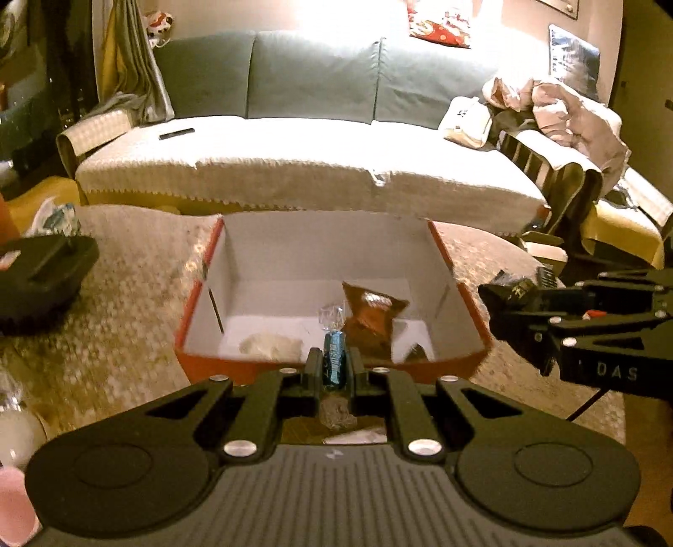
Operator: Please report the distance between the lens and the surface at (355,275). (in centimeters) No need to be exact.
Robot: roughly 46 centimeters
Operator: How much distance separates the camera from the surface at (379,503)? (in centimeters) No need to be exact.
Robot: roughly 4 centimeters
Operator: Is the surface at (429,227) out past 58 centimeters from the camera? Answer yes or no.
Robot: no
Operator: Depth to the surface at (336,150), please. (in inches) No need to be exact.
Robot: roughly 42 inches
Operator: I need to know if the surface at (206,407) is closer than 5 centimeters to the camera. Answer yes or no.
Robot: no
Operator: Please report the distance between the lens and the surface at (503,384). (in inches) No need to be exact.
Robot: roughly 14 inches
